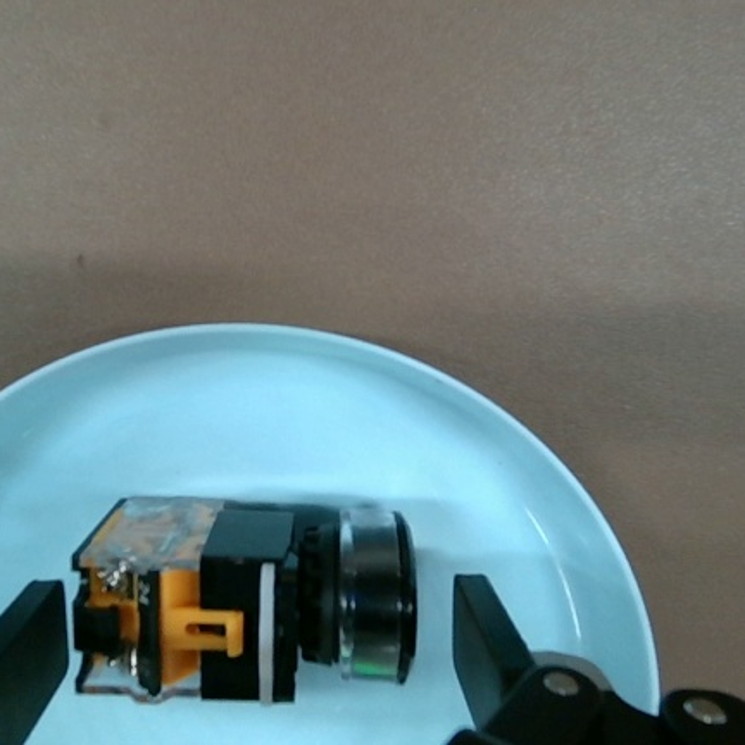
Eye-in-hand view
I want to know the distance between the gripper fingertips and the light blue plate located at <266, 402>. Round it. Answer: The gap is 5 centimetres.
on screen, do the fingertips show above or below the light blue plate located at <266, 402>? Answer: In the picture, the fingertips are below the light blue plate located at <266, 402>.
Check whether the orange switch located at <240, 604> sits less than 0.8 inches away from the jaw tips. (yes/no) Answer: no
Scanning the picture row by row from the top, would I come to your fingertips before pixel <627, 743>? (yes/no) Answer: Yes.
